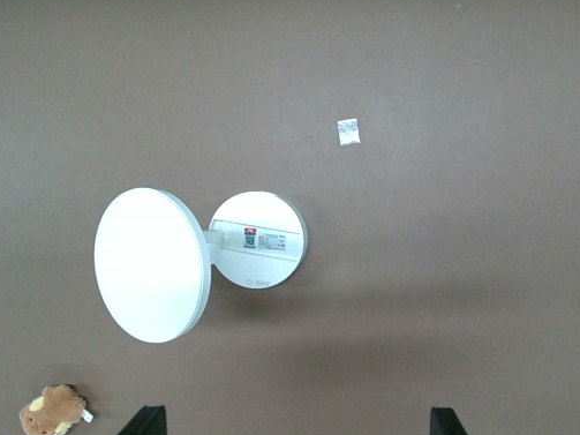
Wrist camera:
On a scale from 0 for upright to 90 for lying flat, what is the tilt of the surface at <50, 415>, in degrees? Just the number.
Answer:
77
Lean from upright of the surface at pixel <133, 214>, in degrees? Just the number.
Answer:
70
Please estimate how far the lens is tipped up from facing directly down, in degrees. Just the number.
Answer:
9
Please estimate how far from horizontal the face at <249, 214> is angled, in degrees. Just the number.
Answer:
8
